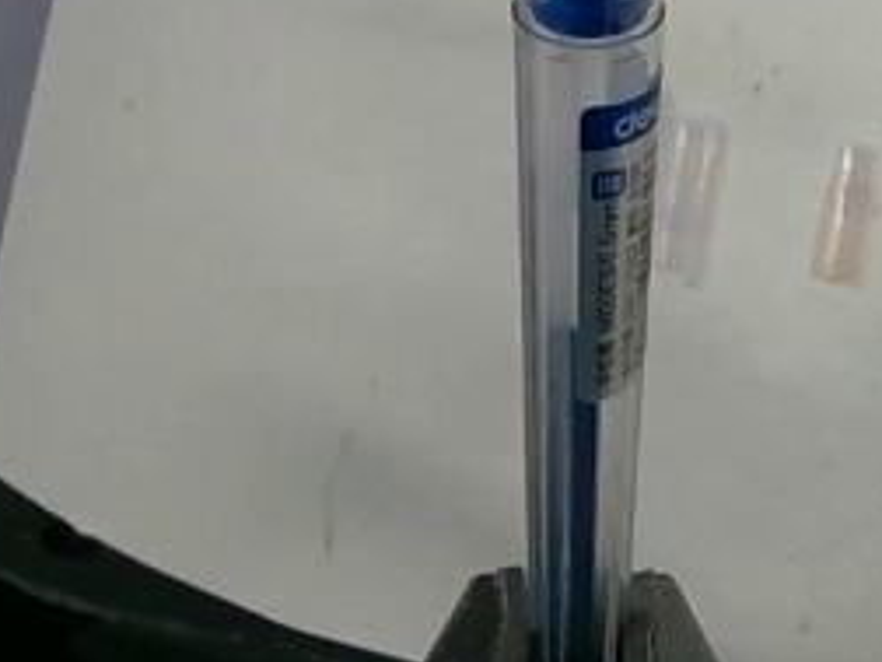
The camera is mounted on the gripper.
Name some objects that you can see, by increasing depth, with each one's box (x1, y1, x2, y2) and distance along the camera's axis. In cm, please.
1. clear plastic tube: [812, 144, 878, 284], 34.0 cm
2. clear plastic tube: [658, 109, 728, 291], 37.3 cm

